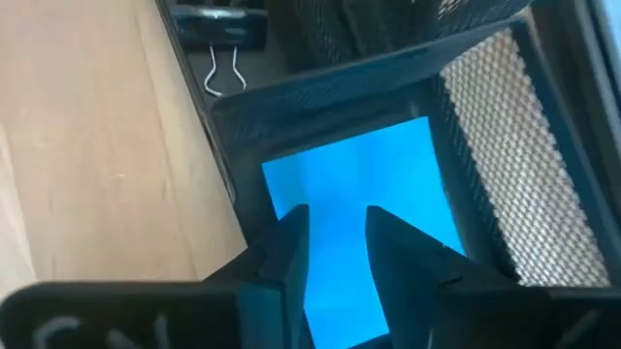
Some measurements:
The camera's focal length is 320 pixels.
- the blue block near (359,184) z distance from camera: 11.8 centimetres
- claw alignment to the blue block near (359,184): Right 0.8 centimetres, up 1.0 centimetres
